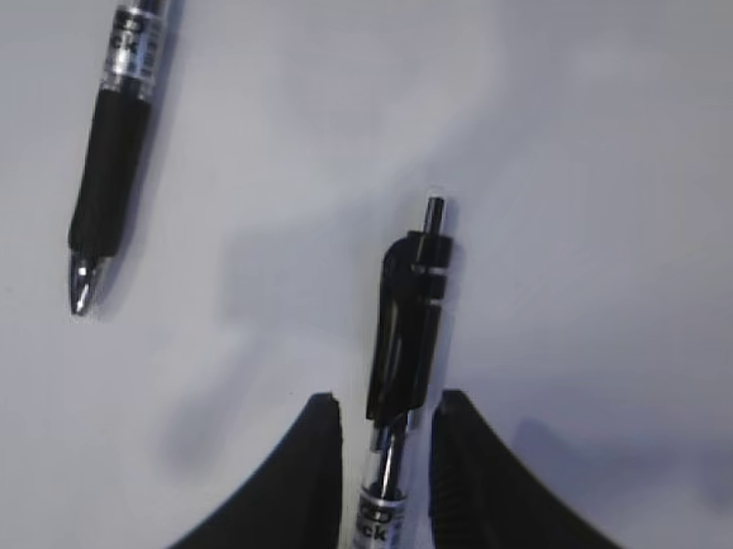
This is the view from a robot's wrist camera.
(1) Along the approach axis only, how far from the fingertips to the black pen near <405, 329>? Round it.
Solution: roughly 0.03 metres
